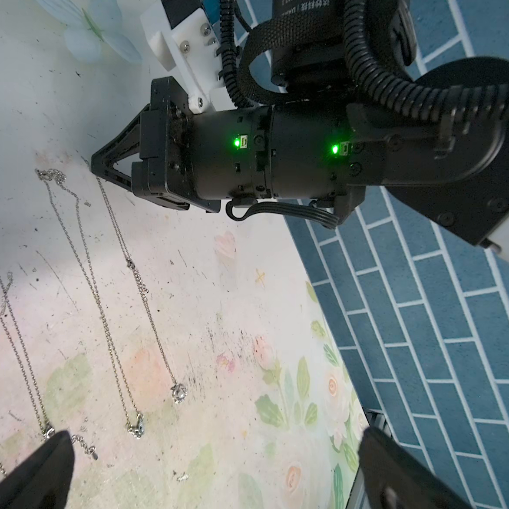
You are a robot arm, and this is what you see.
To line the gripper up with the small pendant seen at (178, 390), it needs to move 34 millimetres left.
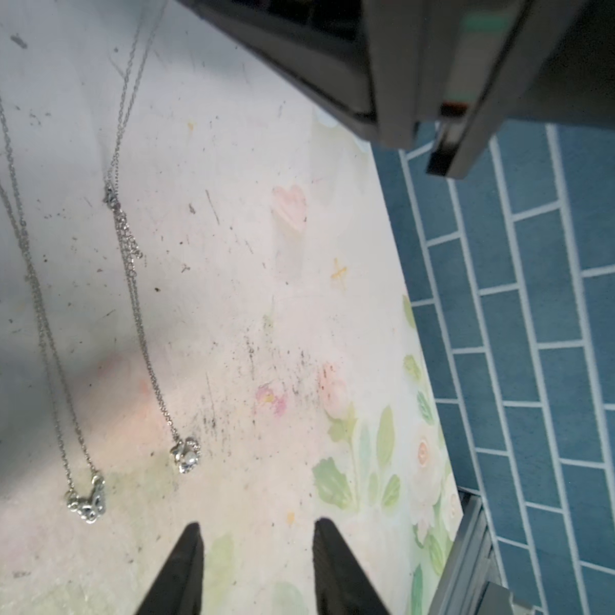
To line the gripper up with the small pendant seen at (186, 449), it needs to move 35 millimetres left.
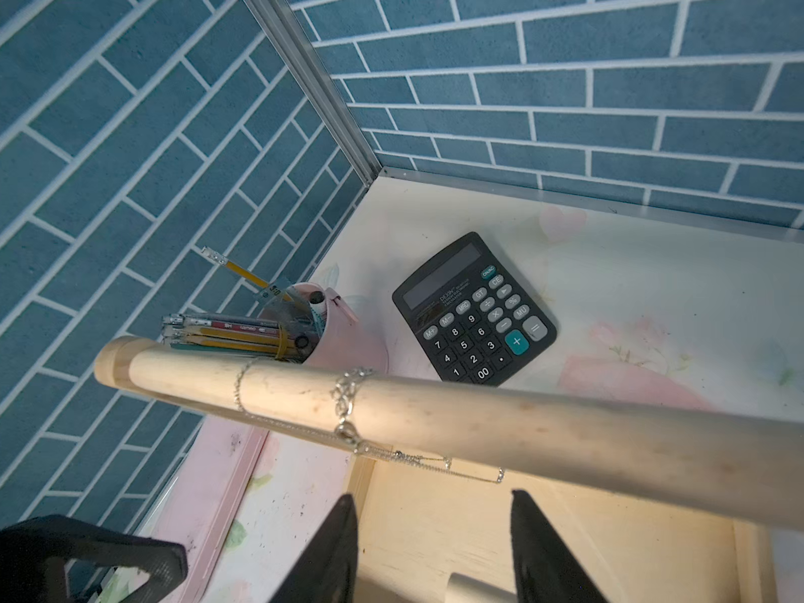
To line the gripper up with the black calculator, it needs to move 57 millimetres right.
